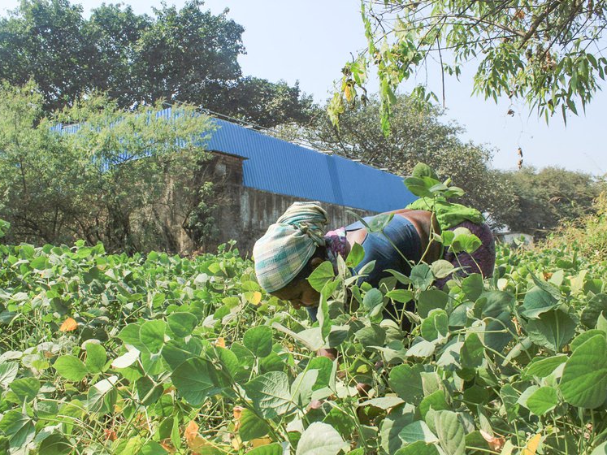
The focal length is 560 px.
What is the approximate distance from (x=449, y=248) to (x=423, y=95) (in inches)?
142

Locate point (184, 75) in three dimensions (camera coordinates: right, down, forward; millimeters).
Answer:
(-6455, -8233, 30527)

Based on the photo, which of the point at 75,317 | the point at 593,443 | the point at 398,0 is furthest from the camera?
the point at 398,0

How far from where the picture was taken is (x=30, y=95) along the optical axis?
43.1 feet

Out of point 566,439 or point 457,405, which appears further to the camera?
point 457,405

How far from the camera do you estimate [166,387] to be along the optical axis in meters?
0.90

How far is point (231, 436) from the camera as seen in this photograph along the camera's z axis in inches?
35.6

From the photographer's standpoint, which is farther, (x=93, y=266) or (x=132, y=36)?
(x=132, y=36)

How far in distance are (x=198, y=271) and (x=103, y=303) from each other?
3.19 ft

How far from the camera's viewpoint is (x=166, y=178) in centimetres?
1426

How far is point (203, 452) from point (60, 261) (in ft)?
5.78

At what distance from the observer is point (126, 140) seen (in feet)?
43.7

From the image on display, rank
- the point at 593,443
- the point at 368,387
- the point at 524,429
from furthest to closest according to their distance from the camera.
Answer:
the point at 368,387
the point at 524,429
the point at 593,443

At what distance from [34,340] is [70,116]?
42.9ft

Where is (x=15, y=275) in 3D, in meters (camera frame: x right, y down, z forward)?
(-1.20, 0.20, 2.36)

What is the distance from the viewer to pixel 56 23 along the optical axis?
91.4 feet

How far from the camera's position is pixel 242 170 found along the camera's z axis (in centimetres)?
1647

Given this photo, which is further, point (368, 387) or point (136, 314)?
point (136, 314)

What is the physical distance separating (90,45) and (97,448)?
3096cm

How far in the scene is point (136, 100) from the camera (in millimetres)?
29728

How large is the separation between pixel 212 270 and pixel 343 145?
2940 cm

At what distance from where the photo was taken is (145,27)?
29963 mm

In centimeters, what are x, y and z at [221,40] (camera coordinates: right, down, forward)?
(-454, -1037, 3128)
